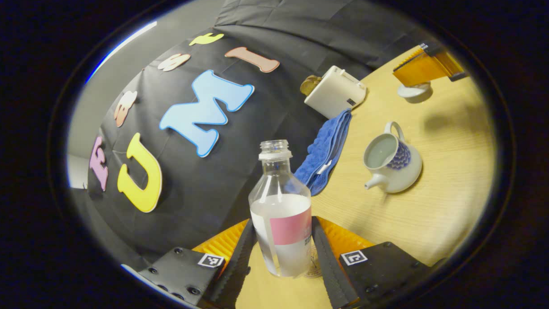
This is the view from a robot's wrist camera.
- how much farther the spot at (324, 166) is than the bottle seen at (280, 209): 28.7 centimetres.
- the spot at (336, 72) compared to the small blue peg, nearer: No small blue peg in this image.
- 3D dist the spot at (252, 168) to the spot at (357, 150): 36.4 centimetres.
